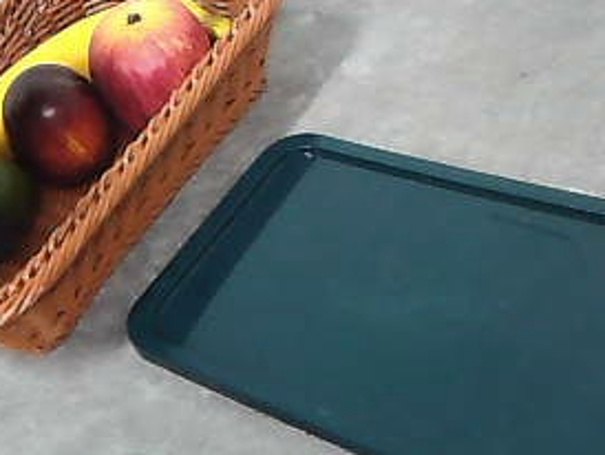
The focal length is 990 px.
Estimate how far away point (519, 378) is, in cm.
41.6
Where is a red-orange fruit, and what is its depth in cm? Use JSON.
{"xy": [149, 47], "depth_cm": 53.3}
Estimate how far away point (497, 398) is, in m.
0.414
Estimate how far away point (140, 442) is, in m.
0.461
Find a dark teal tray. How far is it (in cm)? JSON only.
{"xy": [466, 330], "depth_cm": 44.1}
